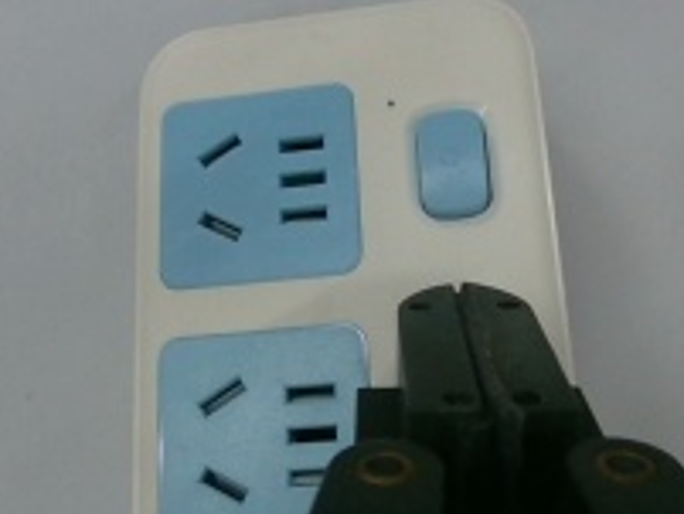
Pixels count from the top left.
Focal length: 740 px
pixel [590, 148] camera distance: 14.9 centimeters
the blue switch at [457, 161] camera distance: 12.0 centimeters
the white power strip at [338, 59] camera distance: 13.1 centimeters
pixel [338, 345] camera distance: 11.6 centimeters
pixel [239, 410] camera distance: 11.6 centimeters
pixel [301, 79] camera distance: 13.1 centimeters
